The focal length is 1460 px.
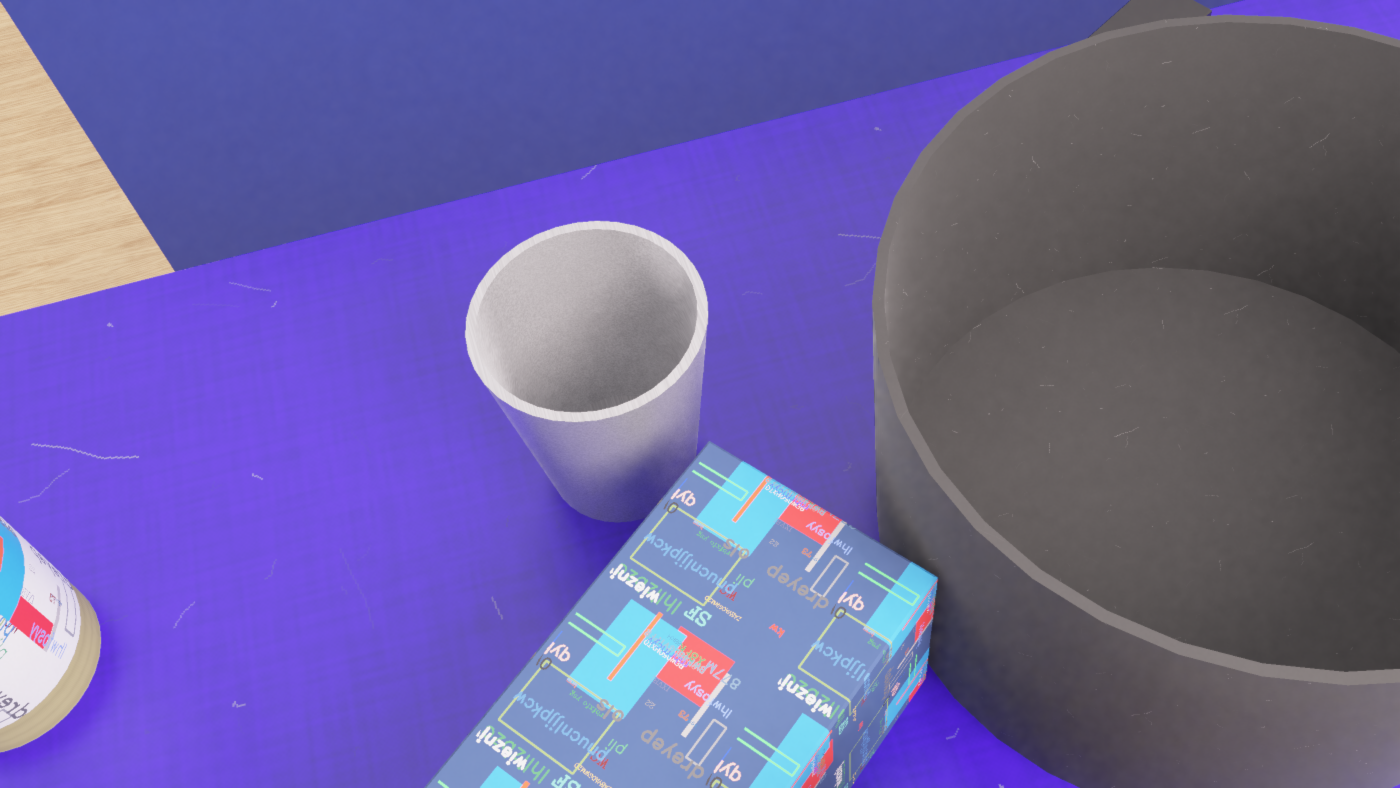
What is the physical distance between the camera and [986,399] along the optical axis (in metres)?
0.483

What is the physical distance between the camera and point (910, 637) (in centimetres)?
38.6

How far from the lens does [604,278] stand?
0.453 meters

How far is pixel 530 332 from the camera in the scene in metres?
0.455

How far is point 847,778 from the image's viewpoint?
0.410 metres

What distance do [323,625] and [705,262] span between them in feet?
0.601

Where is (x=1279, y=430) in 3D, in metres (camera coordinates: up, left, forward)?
(-0.012, -0.186, 0.468)

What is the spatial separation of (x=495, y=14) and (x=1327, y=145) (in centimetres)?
55.8

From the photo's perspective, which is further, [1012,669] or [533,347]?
[533,347]

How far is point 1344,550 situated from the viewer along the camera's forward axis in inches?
17.49

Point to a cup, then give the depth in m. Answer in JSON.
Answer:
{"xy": [596, 353], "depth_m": 0.479}

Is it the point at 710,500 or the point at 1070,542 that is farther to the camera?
the point at 1070,542

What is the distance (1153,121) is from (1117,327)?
0.077 m

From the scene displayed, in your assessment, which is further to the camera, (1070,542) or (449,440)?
(449,440)

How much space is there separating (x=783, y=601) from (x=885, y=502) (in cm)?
5.6

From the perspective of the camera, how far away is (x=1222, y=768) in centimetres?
36.8

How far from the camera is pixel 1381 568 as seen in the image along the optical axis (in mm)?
440

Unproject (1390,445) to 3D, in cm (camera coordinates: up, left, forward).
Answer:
(-1.6, -21.8, 46.2)
